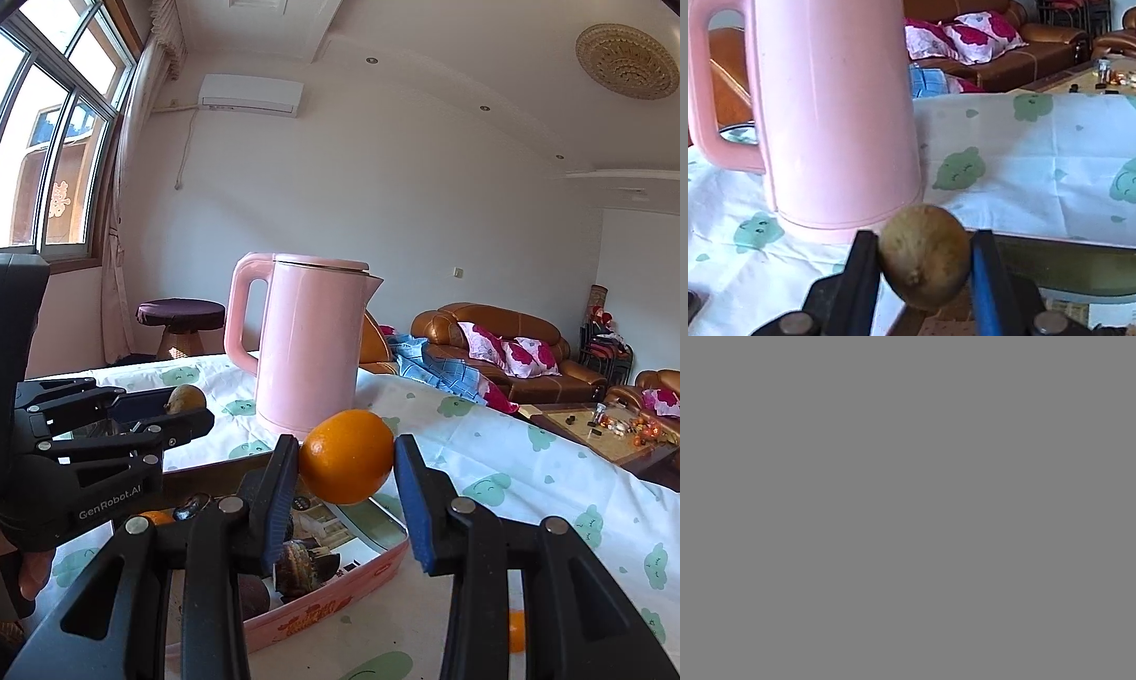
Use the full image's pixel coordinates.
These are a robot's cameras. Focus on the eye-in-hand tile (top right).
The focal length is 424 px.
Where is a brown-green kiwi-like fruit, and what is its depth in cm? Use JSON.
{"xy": [923, 264], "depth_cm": 10.4}
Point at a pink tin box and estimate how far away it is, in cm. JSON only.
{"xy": [1102, 272], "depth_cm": 23.7}
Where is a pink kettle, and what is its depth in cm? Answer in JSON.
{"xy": [832, 91], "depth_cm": 29.9}
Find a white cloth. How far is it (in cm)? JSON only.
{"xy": [1074, 160], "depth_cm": 40.5}
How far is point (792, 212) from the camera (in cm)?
32.9
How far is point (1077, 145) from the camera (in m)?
0.414
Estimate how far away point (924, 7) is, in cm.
292.8
